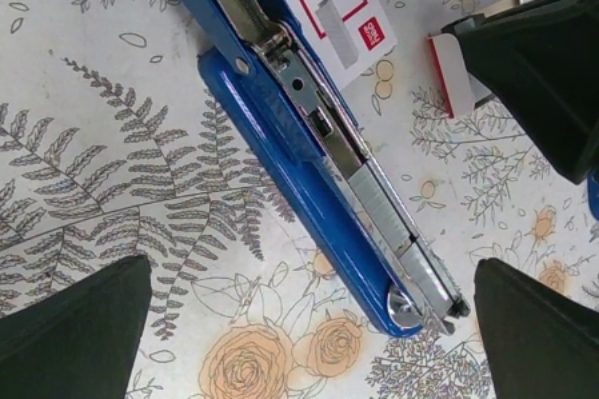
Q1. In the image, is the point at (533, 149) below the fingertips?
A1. No.

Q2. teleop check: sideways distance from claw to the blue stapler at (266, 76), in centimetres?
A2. 1.6 to the left

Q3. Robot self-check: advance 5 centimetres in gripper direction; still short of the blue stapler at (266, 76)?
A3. Yes.

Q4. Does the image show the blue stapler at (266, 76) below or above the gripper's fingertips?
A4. Above.

